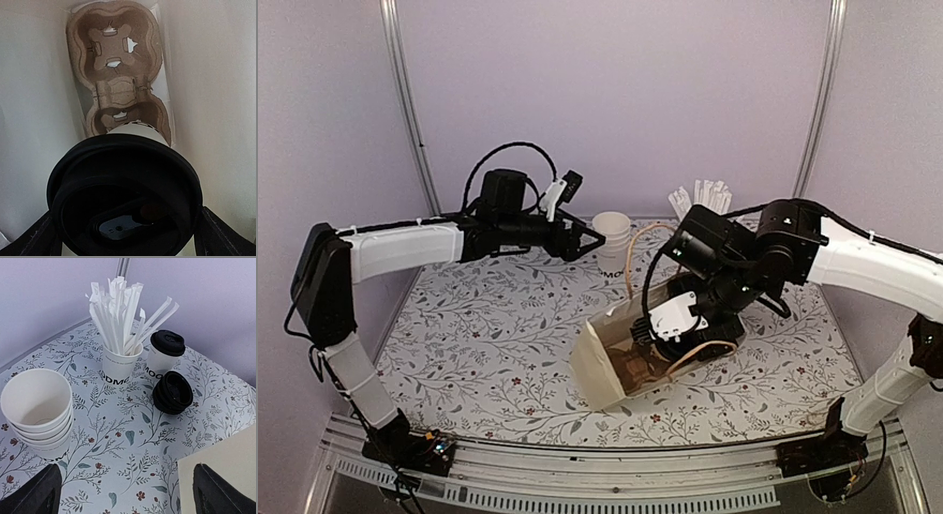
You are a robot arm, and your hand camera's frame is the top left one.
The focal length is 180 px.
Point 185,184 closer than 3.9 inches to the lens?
yes
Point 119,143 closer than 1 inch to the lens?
no
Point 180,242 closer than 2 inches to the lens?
no
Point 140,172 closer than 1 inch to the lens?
no
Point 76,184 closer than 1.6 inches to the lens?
no
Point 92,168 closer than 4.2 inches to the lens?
yes
